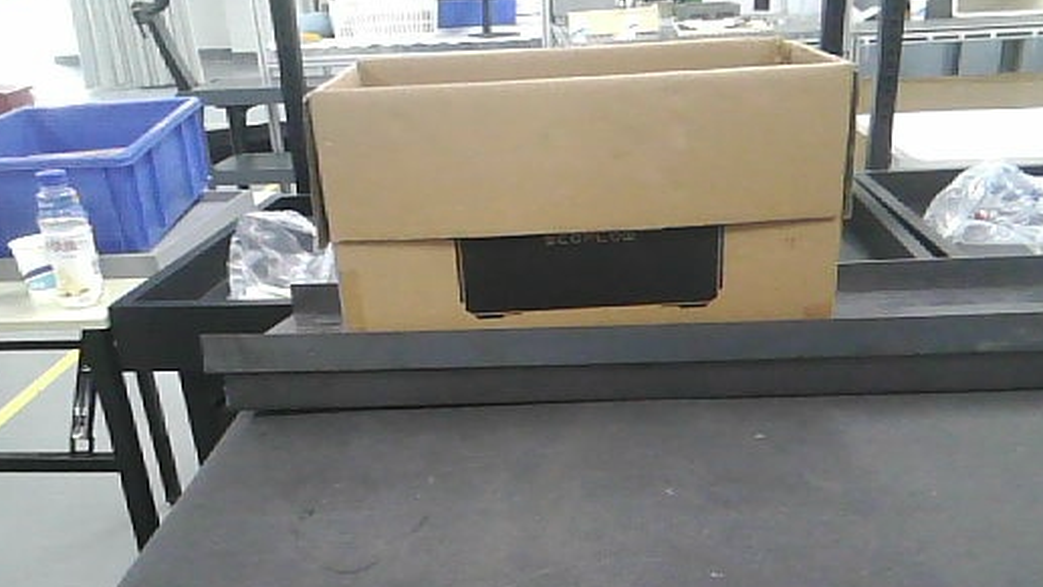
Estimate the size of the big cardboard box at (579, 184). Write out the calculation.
True size ≈ 45.1 cm
Edge pixels: (318, 193), (846, 175)
Size in pixels = √((846 - 318)² + (193 - 175)²) = 528 px
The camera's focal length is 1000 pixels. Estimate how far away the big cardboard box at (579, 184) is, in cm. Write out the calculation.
Depth = focal length × true size / size in pixels = 1000 × 45.1 / 528 = 85.4 cm
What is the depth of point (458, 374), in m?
0.92
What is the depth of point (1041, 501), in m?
0.74
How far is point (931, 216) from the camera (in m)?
1.62
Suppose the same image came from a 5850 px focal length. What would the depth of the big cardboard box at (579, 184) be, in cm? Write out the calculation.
Depth = focal length × true size / size in pixels = 5850 × 45.1 / 528 = 499.7 cm
